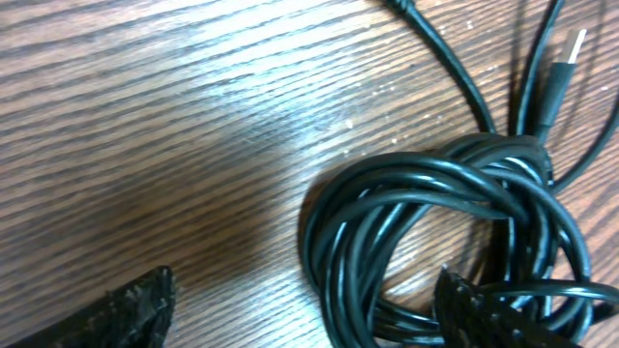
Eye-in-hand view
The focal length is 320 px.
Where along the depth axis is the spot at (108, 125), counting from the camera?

9.7 centimetres.

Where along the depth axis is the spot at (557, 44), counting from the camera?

13.6 centimetres.

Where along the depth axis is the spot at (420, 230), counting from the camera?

12.9 centimetres.

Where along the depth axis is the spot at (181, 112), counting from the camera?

10.2 centimetres.

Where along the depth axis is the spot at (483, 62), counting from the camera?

12.8 centimetres.

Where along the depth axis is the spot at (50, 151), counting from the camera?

9.4 centimetres.

